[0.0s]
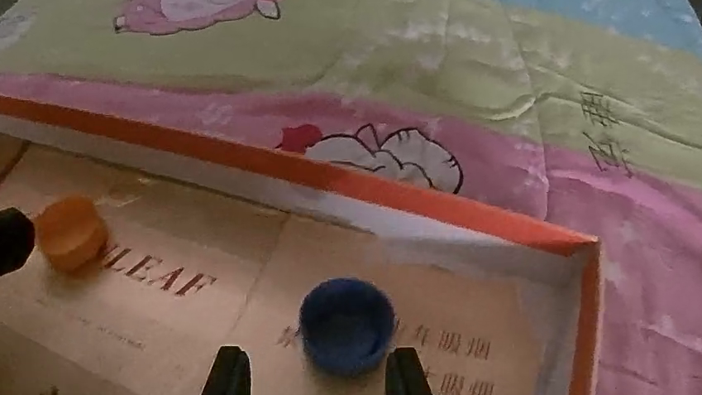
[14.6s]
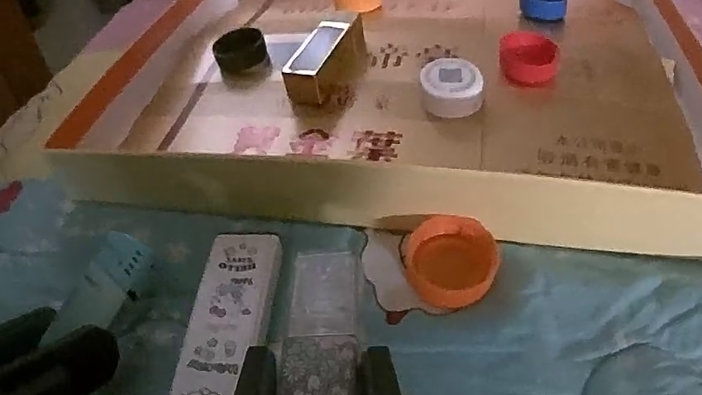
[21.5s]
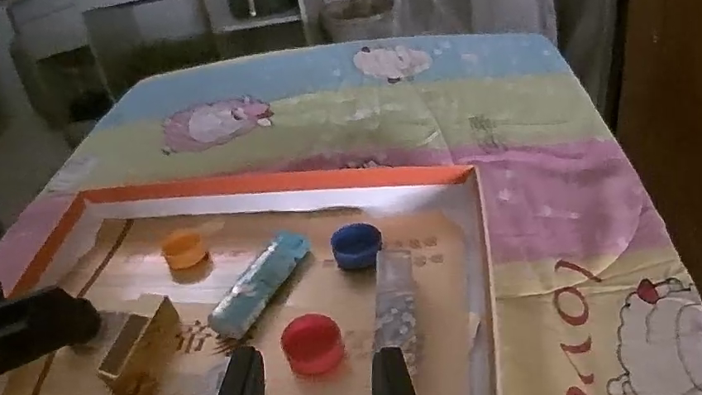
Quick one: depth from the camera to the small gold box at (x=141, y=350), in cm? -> 26.5 cm
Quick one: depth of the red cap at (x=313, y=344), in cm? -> 25.0 cm
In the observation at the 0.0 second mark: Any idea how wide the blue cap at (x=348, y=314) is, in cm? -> 3.0 cm
